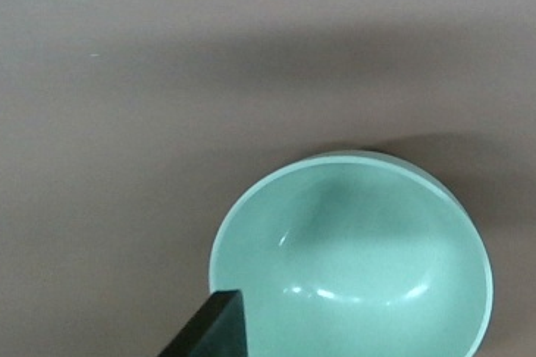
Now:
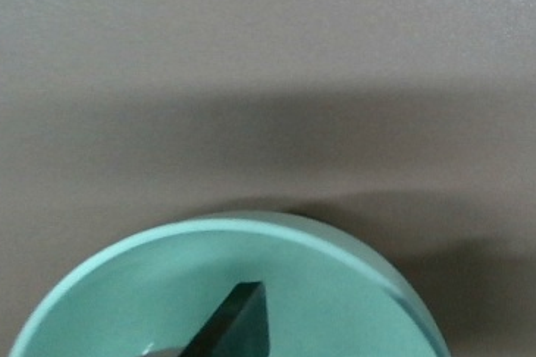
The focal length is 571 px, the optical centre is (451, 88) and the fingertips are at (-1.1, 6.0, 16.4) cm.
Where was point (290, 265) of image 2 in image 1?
[372, 181]
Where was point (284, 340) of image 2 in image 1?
[367, 227]
